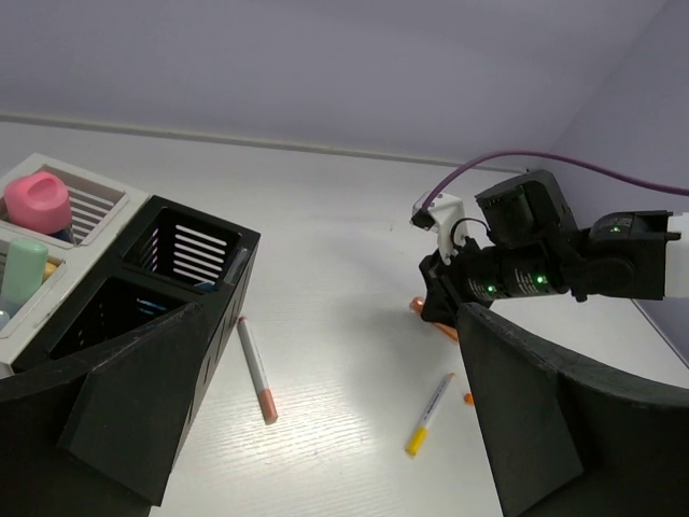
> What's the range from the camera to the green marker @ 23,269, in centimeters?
28.5 cm
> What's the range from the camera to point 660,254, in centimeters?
33.5 cm
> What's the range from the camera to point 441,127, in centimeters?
86.5 cm
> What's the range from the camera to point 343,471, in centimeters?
41.0 cm
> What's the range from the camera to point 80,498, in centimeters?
8.1 cm
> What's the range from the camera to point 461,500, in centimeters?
42.9 cm
